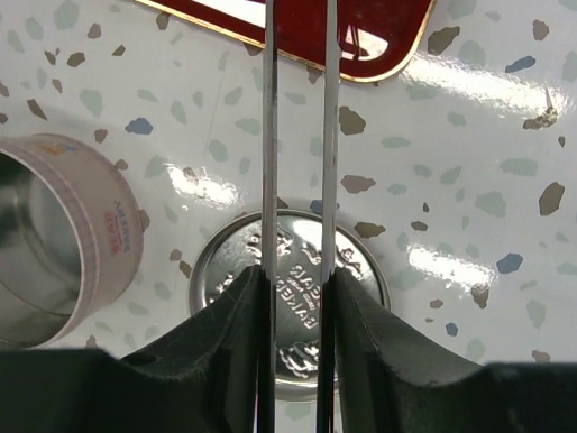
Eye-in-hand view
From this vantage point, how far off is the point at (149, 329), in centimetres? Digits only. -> 33.3
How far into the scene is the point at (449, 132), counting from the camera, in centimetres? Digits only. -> 26.1
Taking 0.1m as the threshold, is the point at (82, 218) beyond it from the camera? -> Yep
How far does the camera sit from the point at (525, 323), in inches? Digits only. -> 10.9
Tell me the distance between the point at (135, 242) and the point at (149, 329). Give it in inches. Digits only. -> 2.8
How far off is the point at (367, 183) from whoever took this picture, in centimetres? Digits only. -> 27.7
